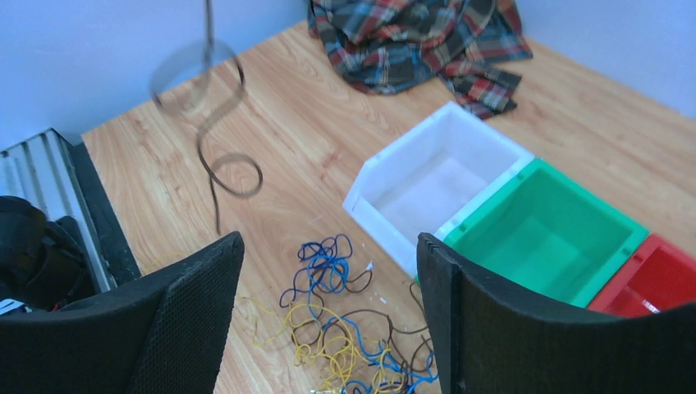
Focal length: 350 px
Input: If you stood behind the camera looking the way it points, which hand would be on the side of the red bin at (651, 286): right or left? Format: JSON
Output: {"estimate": "right"}
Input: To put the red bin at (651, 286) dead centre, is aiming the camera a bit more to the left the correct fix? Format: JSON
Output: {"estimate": "no"}
